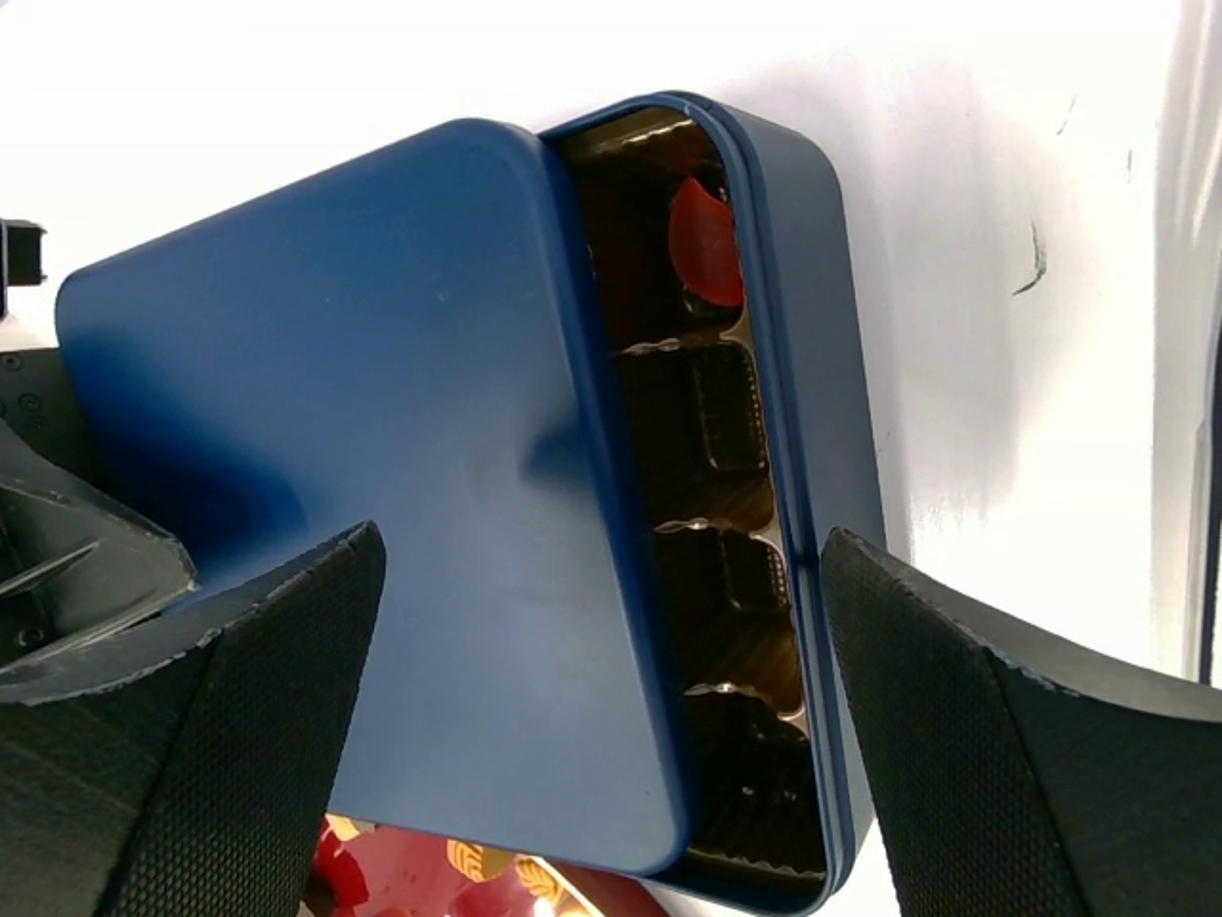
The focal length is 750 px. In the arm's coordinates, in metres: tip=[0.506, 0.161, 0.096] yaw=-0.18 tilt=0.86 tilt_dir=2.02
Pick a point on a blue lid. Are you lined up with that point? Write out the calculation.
Blue lid: at (371, 342)
Going straight down, the gripper lands at: (619, 538)
Gap right in the image ≈ -0.061 m
Gap up in the image ≈ 0.038 m
Image right, in the arm's axes = (cos(yaw), sin(yaw)) = (cos(-0.18), sin(-0.18)) = (0.984, -0.179)
Image up, in the arm's axes = (-sin(yaw), cos(yaw)) = (0.179, 0.984)
Move = gap right × image right + gap up × image up = -0.061 × (0.984, -0.179) + 0.038 × (0.179, 0.984) = (-0.053, 0.048) m
New position = tip + move = (0.506, 0.161) + (-0.053, 0.048) = (0.453, 0.209) m
Distance to move = √((-0.053)² + 0.048²) = 0.072 m
Lined up (within 0.02 m)? 0.072 ≥ 0.02, so no
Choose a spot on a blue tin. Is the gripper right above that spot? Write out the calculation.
Blue tin: at (604, 463)
Going straight down, the gripper lands at: (619, 538)
Gap right in the image ≈ -0.002 m
Gap up in the image ≈ 0.016 m
Image right, in the arm's axes = (cos(yaw), sin(yaw)) = (cos(-0.18), sin(-0.18)) = (0.984, -0.179)
Image up, in the arm's axes = (-sin(yaw), cos(yaw)) = (0.179, 0.984)
Move = gap right × image right + gap up × image up = -0.002 × (0.984, -0.179) + 0.016 × (0.179, 0.984) = (0.001, 0.016) m
New position = tip + move = (0.506, 0.161) + (0.001, 0.016) = (0.507, 0.177) m
Distance to move = √(0.001² + 0.016²) = 0.016 m
Lined up (within 0.02 m)? 0.016 < 0.02, so yes
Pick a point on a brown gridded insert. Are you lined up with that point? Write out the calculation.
Brown gridded insert: at (760, 807)
Going straight down, the gripper lands at: (619, 538)
Gap right in the image ≈ 0.024 m
Gap up in the image ≈ -0.070 m
Image right, in the arm's axes = (cos(yaw), sin(yaw)) = (cos(-0.18), sin(-0.18)) = (0.984, -0.179)
Image up, in the arm's axes = (-sin(yaw), cos(yaw)) = (0.179, 0.984)
Move = gap right × image right + gap up × image up = 0.024 × (0.984, -0.179) + (-0.070) × (0.179, 0.984) = (0.011, -0.073) m
New position = tip + move = (0.506, 0.161) + (0.011, -0.073) = (0.517, 0.088) m
Distance to move = √(0.011² + (-0.073)²) = 0.074 m
Lined up (within 0.02 m)? 0.074 ≥ 0.02, so no
